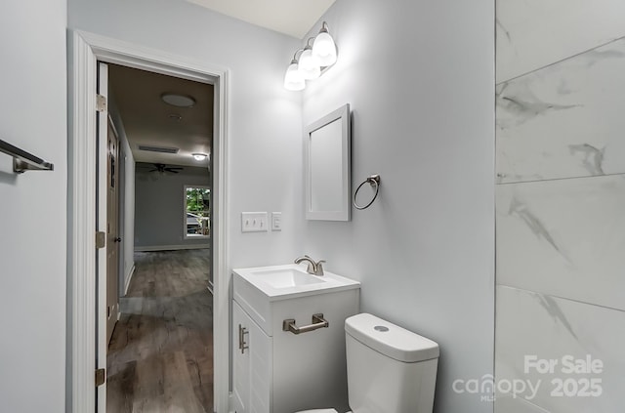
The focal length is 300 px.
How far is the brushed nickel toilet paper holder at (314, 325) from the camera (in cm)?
132.8
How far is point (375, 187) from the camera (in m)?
1.406
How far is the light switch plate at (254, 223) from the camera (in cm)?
194.4
